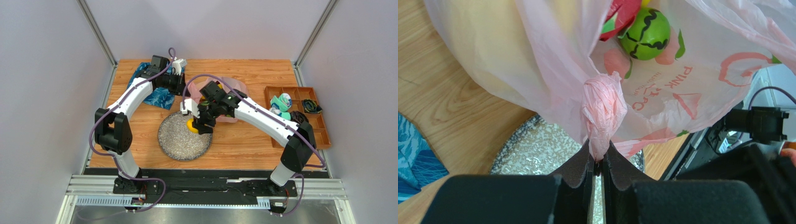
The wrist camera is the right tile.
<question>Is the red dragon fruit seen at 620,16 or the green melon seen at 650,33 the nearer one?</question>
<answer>red dragon fruit</answer>
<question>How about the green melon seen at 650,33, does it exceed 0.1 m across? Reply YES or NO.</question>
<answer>NO</answer>
